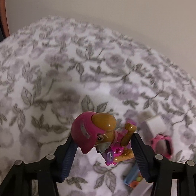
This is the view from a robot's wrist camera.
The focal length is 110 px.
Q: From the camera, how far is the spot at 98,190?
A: 14.6 cm
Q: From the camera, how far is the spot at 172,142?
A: 20.7 cm
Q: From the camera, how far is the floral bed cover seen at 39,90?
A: 23.4 cm
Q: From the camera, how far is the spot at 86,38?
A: 36.5 cm
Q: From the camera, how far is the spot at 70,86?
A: 24.8 cm
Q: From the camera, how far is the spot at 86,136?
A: 8.5 cm
